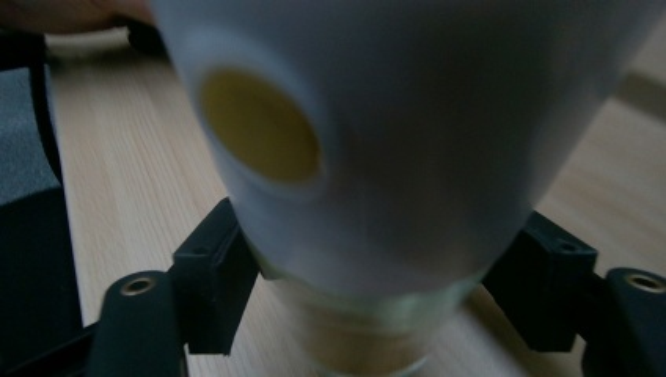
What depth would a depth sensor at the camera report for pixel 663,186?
0.153 m.

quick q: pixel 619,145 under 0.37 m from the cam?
Yes.

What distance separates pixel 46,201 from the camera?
0.233 m.

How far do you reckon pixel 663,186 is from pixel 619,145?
0.028 m.

